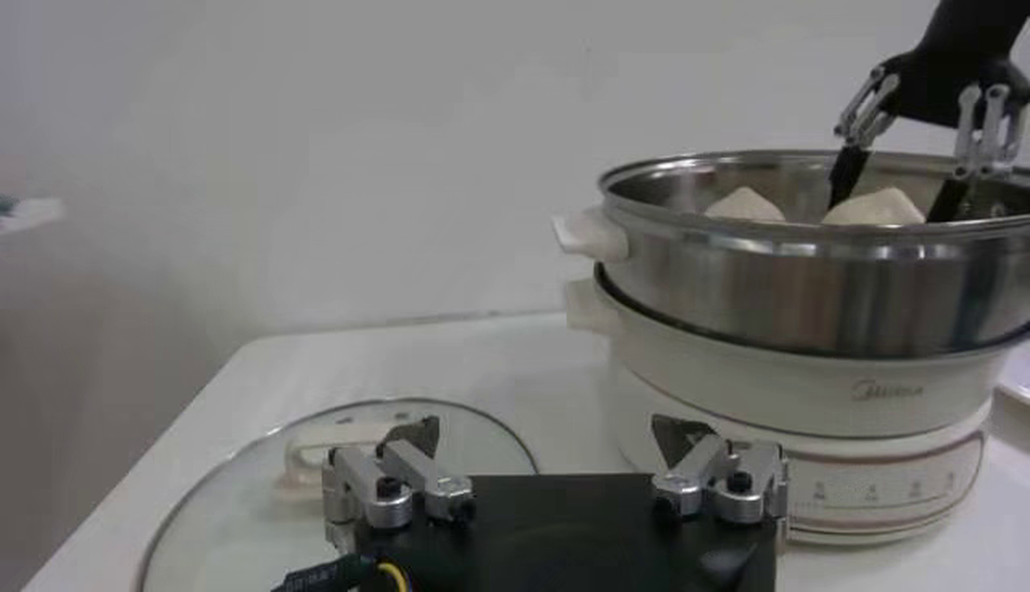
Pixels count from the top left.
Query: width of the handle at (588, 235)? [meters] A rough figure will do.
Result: About 0.04 meters across.
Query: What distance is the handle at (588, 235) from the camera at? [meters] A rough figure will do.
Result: About 0.36 meters from the camera.
